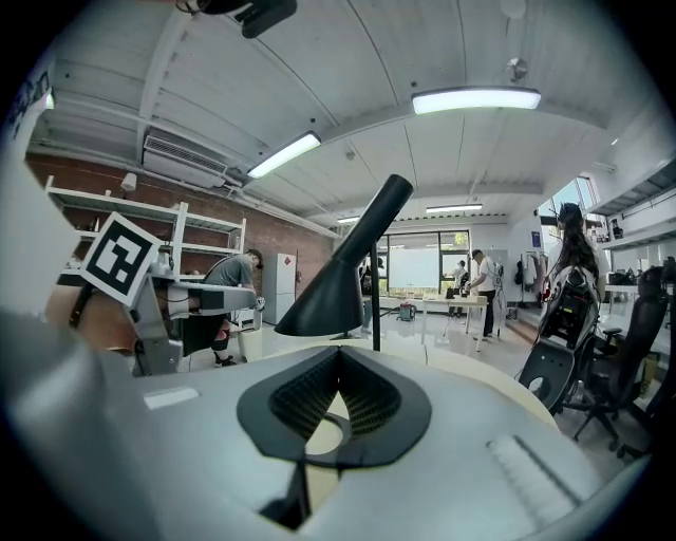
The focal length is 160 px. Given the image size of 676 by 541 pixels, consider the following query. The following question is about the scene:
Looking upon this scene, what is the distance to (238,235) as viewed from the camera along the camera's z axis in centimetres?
252.0

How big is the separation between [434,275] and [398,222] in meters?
1.92

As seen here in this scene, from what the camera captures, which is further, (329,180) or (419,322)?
(419,322)

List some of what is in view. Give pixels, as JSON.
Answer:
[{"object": "lamp", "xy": [335, 283]}]

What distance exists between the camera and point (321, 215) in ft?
13.18

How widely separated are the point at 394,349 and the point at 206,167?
3.10 metres

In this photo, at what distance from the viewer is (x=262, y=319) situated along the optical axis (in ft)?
10.36

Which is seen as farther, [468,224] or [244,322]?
[468,224]

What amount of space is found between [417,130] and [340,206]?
7.849ft

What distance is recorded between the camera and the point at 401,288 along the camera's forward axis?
4728 mm

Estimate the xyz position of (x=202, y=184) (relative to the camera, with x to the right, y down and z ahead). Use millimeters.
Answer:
(-2297, -1395, 1973)

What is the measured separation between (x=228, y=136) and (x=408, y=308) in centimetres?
456.9

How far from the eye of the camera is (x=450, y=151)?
5.444 ft

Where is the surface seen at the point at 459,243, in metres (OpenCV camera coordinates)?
(3.430, -0.710, 3.935)

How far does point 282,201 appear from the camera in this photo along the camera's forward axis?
3.58 m

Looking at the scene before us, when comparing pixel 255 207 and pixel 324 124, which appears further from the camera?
pixel 255 207

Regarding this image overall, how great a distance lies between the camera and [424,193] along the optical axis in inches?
107.53

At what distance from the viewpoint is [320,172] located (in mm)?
2502
